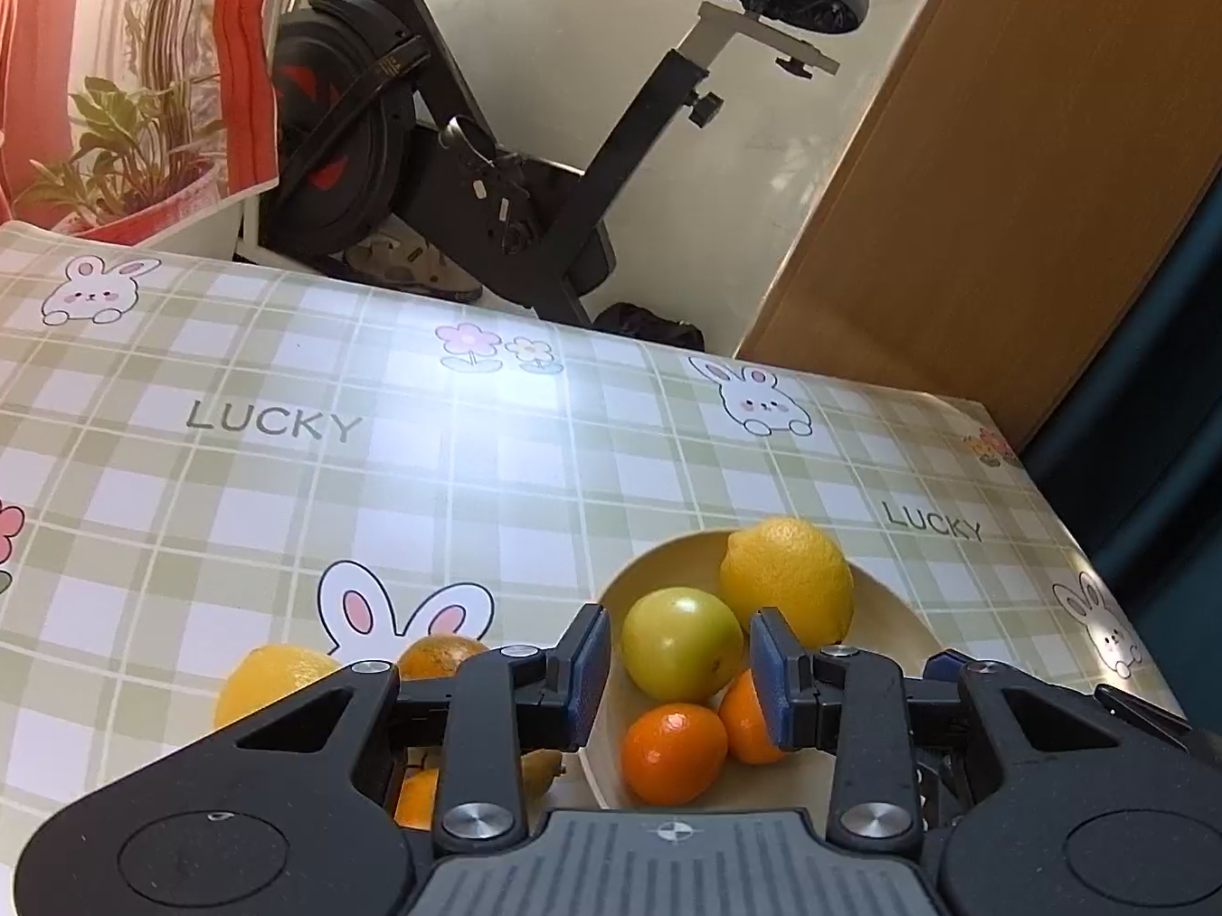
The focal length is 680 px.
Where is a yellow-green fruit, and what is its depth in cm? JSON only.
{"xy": [782, 562], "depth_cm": 27.5}
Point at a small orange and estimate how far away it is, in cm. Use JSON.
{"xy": [672, 750], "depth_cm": 21.6}
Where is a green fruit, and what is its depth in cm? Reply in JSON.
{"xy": [682, 644], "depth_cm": 24.2}
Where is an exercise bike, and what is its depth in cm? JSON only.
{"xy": [516, 220], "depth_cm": 97.4}
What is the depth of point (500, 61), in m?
1.11
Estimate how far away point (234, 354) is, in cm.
30.8
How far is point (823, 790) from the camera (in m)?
0.26
